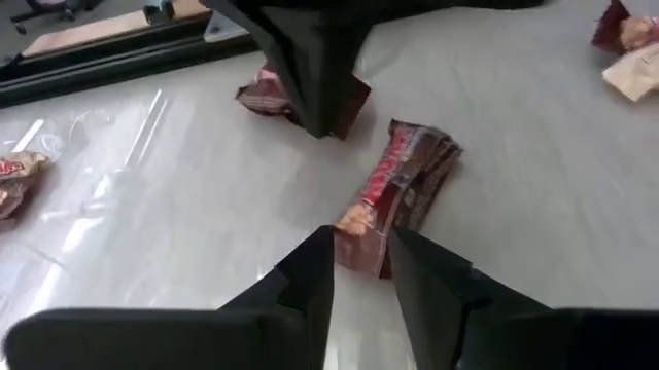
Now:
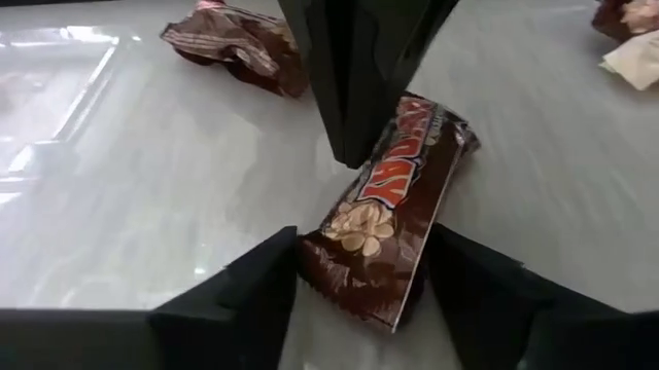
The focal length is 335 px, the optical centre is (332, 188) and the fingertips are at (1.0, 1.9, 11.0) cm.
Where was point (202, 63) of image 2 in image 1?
[267, 115]
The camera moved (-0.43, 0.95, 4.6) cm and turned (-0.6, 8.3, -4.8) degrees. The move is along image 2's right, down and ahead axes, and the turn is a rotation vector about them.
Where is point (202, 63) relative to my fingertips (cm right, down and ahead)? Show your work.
In image 1: (267, 115)
Lens distortion: small
Corrected for the turn = (267, 115) rotated by (0.6, -8.3, 4.8) degrees = (222, 101)
Disparity in y = 101 − 63 = 38 px
Pixels from centre = 101 − 188 = -87 px
Depth = (focal length × move down − pixels from centre × move ahead) / disparity = (335 × 0.95 − (-87) × 4.6) / 38 = (318.25 − (-400.2)) / 38 = 718.45 / 38 = 18.9 cm
Right of the camera ≈ -7.4 cm
Down from the camera ≈ -7.2 cm
From the fingertips = (right, down, depth) − fingertips = (-7.4, -7.2, 18.9) − (1.0, 1.9, 11.0) = (-8.4, -9.1, 7.9) cm
If I closed now, would that point be between the fingertips? no
